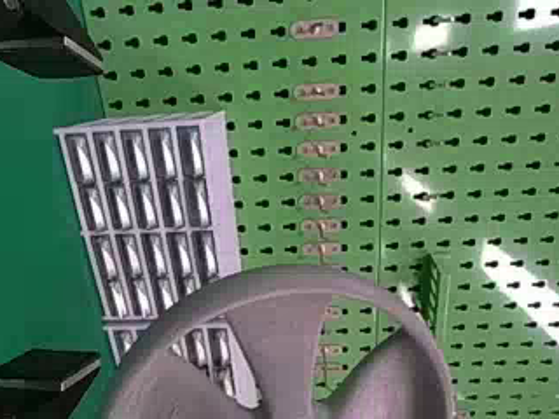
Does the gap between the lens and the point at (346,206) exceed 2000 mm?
No.

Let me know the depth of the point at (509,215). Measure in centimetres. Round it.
70 cm.

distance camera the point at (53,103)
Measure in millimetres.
544 mm.

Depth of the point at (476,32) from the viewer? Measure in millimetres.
605 mm.

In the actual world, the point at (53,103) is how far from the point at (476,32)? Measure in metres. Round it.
0.66 m.

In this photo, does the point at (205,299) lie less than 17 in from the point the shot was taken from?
Yes.

